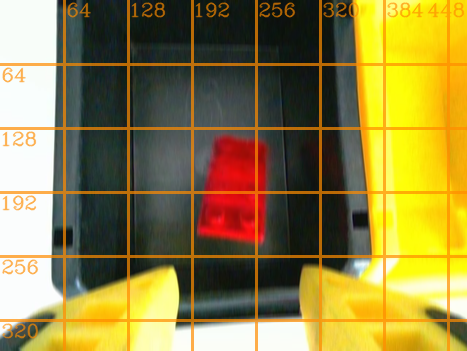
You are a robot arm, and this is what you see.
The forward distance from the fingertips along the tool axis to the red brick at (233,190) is seven centimetres.
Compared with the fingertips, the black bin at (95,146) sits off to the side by six centimetres left.
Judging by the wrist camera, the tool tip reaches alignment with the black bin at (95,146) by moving up.
